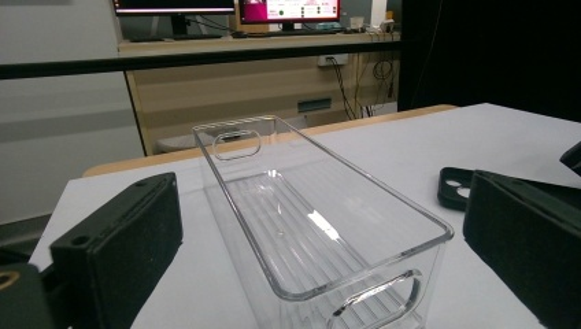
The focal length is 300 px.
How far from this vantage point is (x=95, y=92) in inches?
47.29

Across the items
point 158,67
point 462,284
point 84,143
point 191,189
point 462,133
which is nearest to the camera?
point 462,284

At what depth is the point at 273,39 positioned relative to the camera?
4.663ft

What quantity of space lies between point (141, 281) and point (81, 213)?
0.304m

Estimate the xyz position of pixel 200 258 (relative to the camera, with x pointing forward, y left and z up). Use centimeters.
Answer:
(24.4, 7.5, -7.7)

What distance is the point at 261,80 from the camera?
1.517 m

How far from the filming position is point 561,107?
3.482 ft

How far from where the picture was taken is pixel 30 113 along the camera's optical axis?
1.133 meters

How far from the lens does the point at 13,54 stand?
1053 mm

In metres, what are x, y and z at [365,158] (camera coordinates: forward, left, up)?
(0.422, -0.104, 0.009)

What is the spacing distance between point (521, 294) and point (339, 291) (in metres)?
0.071

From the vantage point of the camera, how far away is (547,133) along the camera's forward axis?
485 mm

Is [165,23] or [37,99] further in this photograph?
[165,23]

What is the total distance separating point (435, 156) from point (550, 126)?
272mm

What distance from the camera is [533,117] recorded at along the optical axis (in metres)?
0.566

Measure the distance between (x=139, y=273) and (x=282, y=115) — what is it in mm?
1611

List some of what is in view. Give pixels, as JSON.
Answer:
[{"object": "clear plastic bin", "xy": [444, 233]}]

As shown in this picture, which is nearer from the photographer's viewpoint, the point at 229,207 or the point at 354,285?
the point at 354,285
